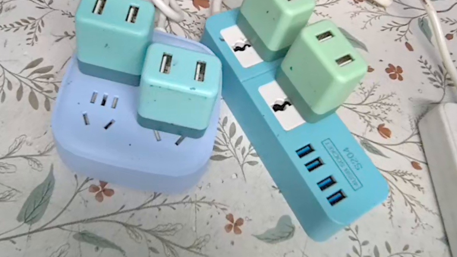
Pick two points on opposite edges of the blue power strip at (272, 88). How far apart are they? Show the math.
Physical span: about 15.6 cm
Endpoints: (225, 12), (354, 220)
Apparent span = sqrt((354 - 225)^2 + (220 - 12)^2) = 245 px
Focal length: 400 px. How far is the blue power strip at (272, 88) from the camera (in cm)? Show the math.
Depth = focal length * physical span / apparent span = 400 * 15.6 / 245 = 25.5 cm
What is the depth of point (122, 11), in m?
0.216
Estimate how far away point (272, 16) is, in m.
0.251
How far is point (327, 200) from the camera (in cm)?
23.8
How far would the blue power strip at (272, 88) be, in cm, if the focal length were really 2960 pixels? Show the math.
Depth = focal length * physical span / apparent span = 2960 * 15.6 / 245 = 188.5 cm
